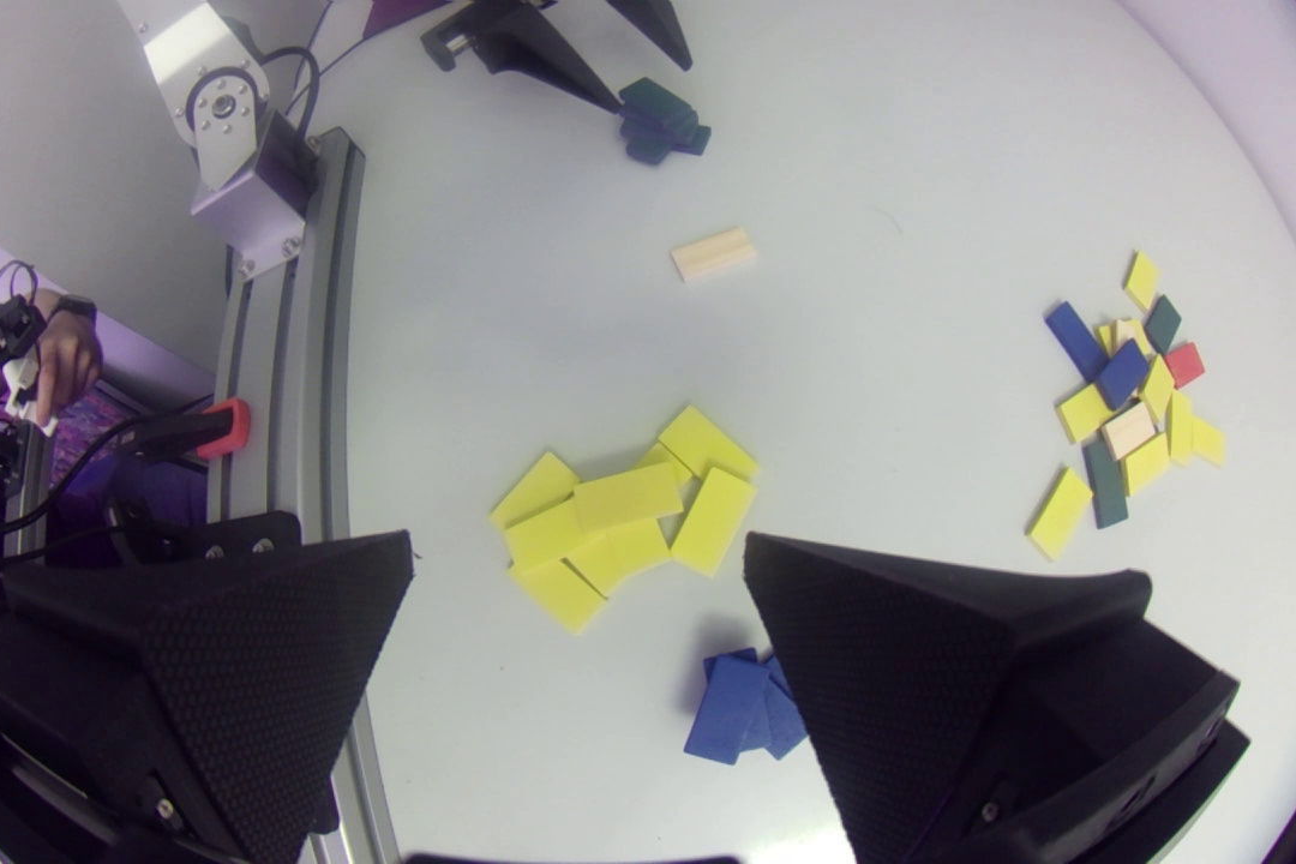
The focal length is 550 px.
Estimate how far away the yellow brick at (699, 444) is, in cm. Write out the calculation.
Actual span ≈ 3.7 cm
Edge pixels: (672, 421), (736, 476)
Span in pixels = √((736 − 672)² + (476 − 421)²) = 84 px
Distance from the camera = focal length × actual span ÷ span in pixels = 550 × 3.7 ÷ 84 = 24.2 cm
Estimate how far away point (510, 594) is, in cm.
23.7
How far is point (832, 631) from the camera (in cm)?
7.7
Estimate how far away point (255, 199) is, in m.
0.27
